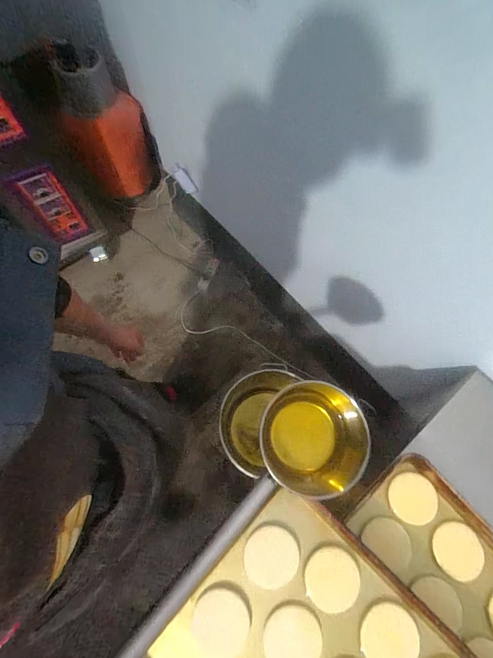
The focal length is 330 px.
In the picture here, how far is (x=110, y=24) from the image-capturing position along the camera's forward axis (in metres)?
1.15

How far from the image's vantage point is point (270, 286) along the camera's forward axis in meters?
1.66

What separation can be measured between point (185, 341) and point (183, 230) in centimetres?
63.3

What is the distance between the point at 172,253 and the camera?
5.982ft

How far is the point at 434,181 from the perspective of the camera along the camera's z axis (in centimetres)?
70.9

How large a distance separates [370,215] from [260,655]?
956 millimetres

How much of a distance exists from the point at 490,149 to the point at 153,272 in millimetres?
1492

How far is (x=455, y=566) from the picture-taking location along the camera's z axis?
0.62 meters

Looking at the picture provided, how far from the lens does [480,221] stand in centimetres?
72.7

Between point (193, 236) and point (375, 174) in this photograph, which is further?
point (193, 236)

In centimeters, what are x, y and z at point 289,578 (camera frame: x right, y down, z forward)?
(7.6, 43.8, 58.1)

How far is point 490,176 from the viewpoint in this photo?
644 millimetres

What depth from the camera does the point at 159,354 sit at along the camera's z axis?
166.7 cm

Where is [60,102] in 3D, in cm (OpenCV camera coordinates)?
(-80.9, -98.7, 144.3)

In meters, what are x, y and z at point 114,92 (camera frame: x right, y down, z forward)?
(-0.577, -1.032, 1.445)

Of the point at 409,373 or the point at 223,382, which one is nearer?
the point at 409,373

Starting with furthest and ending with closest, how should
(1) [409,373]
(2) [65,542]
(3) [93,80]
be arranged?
1. (3) [93,80]
2. (1) [409,373]
3. (2) [65,542]

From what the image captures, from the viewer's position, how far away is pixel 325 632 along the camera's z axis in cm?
54.7

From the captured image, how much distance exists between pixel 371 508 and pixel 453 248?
627 mm

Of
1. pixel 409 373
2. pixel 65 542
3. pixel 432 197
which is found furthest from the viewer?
pixel 409 373

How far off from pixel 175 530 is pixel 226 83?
4.738 ft

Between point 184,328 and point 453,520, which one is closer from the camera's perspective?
point 453,520

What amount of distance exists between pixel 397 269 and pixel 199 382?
1049 millimetres
